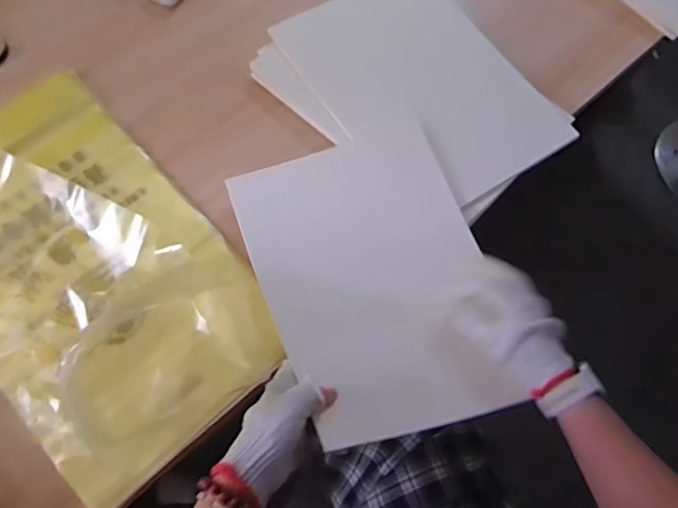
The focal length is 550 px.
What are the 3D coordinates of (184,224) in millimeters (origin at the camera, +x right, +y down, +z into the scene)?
(-185, -35, 662)

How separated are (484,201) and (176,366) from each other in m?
0.430

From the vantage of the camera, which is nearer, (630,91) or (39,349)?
(39,349)

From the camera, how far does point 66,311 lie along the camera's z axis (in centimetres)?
63.3

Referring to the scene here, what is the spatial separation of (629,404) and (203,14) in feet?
4.665

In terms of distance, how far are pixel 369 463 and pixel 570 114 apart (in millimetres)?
525

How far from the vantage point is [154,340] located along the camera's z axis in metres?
0.636

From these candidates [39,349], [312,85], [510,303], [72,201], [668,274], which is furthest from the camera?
[668,274]

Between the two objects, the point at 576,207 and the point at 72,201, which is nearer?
the point at 72,201

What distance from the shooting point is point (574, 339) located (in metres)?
1.544

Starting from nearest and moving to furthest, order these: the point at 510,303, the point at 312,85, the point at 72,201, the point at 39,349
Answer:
the point at 510,303 → the point at 39,349 → the point at 72,201 → the point at 312,85

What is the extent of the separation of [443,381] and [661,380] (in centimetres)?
118.8

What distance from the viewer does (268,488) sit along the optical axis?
0.459m

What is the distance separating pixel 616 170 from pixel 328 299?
129.5cm

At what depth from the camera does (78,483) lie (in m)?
0.571

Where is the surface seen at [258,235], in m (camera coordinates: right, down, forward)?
(-0.094, -0.021, 0.644)

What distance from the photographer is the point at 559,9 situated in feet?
2.745

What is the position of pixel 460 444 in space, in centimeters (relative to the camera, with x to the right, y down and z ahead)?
(14.4, 22.6, 65.0)

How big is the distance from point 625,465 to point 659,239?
1.289 metres

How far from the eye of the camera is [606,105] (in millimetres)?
1572

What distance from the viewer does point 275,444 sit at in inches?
18.16

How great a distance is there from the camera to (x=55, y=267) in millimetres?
664

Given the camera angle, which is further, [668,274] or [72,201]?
[668,274]
